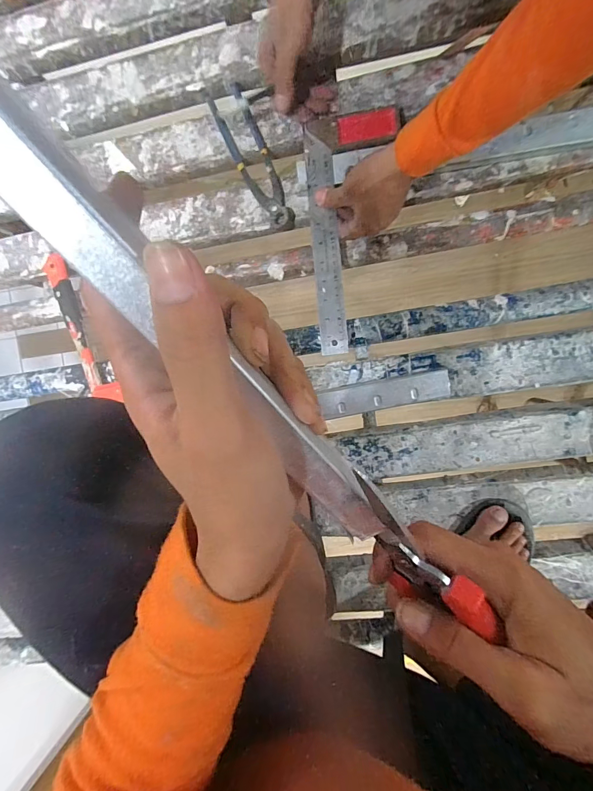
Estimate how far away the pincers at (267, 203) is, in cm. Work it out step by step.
Endpoints: (231, 84), (293, 228)
Actual size ≈ 21.5 cm
Size in pixels = √((293 − 231)² + (228 − 84)²) = 157 px
Focal length ≈ 380 px
Distance = focal length × actual size / size in pixels = 380 × 21.5 / 157 = 52.0 cm
